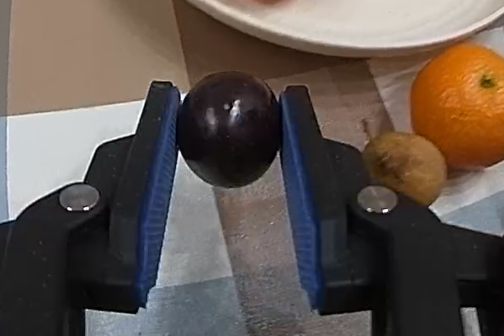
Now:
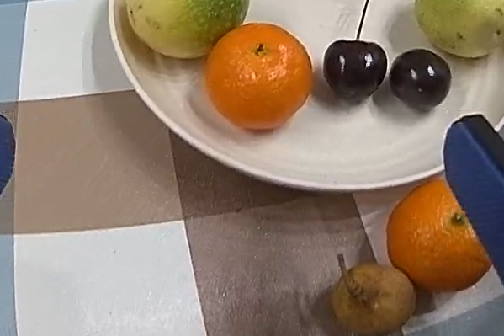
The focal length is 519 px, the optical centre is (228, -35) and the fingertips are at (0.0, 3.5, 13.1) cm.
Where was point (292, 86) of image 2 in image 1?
out of view
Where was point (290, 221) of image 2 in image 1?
[304, 94]
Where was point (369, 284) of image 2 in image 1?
[398, 151]
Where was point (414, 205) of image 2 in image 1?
[440, 68]
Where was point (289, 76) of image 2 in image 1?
out of view
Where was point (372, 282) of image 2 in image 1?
[401, 149]
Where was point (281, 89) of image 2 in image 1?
out of view
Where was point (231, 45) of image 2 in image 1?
out of view
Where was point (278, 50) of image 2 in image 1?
out of view
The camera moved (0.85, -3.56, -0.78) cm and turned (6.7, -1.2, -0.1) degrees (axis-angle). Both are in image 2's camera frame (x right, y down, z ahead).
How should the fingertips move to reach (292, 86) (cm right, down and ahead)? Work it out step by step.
Match in image 1: out of view, so can't triangulate
Depth by eye ≈ 21.8 cm
Right of the camera = (x − centre x) × depth ÷ focal length = (292 − 228) × 21.8 ÷ 519 = 2.7 cm
Down from the camera = (y − centre y) × depth ÷ focal length = (86 − (-35)) × 21.8 ÷ 519 = 5.1 cm
From the fingertips = (right, down, depth) − fingertips = (2.7, 5.1, 21.8) − (0.0, 3.5, 13.1) = (2.7, 1.6, 8.7) cm
Between the fingers? no
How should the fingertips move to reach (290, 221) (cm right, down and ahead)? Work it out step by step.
Match in image 1: (304, 94)
Lens distortion: too large to triangulate
Depth by eye ≈ 20.4 cm
Right of the camera ≈ 2.7 cm
Down from the camera ≈ 11.1 cm
From the fingertips = (right, down, depth) − fingertips = (2.7, 11.1, 20.4) − (0.0, 3.5, 13.1) = (2.7, 7.6, 7.3) cm
Between the fingers? no
